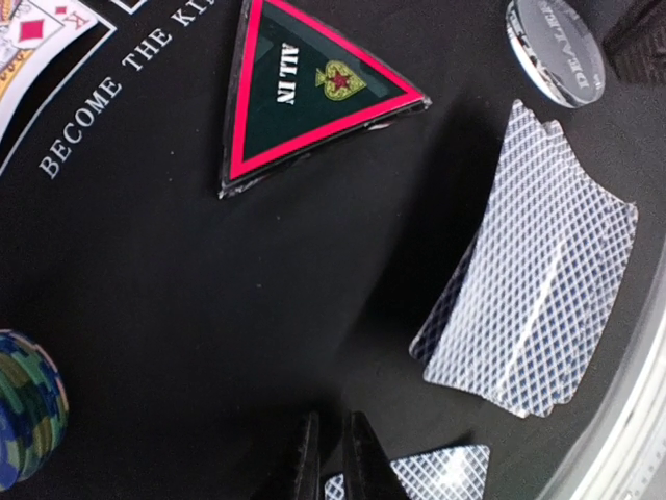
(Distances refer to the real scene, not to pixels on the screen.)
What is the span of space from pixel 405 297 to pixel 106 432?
10.1cm

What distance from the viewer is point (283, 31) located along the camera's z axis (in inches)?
3.44

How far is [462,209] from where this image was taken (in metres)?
0.109

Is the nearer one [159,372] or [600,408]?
[159,372]

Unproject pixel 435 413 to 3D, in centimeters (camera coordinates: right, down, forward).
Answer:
(3.5, 5.6, 10.7)

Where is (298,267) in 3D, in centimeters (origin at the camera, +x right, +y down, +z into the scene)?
(-0.9, 0.6, 9.7)

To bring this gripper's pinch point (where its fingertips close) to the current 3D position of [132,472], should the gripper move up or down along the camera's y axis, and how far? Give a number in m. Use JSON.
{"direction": "down", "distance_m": 0.019}

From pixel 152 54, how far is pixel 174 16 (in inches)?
0.60

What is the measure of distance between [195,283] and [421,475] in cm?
9.8

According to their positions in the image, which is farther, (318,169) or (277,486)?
(318,169)

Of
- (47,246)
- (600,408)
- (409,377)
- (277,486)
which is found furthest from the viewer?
(600,408)

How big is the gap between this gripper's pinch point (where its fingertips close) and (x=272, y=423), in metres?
0.017

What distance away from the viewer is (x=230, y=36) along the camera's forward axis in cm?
9.2

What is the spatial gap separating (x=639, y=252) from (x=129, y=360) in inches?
8.88

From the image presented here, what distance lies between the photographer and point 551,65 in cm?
11.6

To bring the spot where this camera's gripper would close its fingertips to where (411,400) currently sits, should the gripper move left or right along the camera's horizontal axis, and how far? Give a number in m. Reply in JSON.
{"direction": "right", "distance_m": 0.026}

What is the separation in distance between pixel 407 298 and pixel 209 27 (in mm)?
103

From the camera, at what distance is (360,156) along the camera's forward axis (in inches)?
3.98

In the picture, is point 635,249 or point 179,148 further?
point 635,249

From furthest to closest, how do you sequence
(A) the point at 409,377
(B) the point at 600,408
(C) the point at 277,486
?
(B) the point at 600,408 > (A) the point at 409,377 > (C) the point at 277,486

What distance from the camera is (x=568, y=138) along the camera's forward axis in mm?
123

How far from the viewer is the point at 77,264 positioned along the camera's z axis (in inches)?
3.23

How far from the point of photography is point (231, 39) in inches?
3.63

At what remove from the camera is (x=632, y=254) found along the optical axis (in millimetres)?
134

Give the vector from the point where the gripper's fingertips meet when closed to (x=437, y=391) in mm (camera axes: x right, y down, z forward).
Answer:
(35, -4, 13)

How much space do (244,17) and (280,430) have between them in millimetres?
121

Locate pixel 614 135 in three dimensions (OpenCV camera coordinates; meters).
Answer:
(0.143, -0.055, 0.133)
